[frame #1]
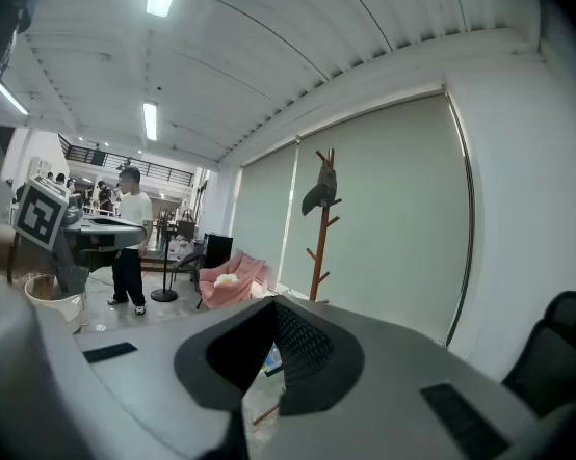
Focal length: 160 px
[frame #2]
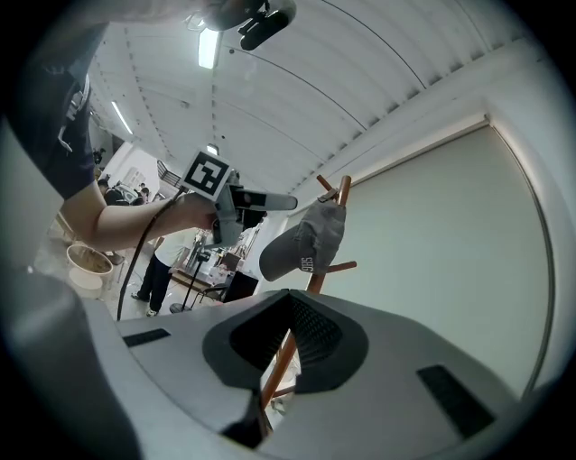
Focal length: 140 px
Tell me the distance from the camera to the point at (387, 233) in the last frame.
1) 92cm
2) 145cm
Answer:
1)
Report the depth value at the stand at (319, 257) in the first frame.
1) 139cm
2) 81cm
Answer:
2)
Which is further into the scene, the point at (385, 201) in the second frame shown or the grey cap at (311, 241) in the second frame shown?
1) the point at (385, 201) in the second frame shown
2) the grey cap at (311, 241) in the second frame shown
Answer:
1)
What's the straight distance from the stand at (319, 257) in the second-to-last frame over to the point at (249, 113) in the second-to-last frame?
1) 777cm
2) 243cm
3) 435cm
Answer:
2)
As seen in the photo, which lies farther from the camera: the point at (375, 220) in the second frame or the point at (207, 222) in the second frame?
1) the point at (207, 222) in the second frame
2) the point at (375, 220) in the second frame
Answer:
2)
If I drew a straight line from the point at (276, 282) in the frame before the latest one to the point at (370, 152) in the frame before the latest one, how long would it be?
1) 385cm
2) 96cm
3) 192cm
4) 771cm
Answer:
3)
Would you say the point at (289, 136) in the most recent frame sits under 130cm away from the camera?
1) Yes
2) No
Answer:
2)
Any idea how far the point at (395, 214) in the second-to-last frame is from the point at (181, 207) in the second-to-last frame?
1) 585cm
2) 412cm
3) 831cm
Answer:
1)
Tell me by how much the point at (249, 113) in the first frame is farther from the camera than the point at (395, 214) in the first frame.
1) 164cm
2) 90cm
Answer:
2)
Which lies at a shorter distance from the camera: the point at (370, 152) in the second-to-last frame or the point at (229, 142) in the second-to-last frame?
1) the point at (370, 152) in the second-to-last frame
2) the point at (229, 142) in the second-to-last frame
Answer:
1)
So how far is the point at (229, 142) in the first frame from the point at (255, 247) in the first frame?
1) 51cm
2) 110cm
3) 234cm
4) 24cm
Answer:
3)
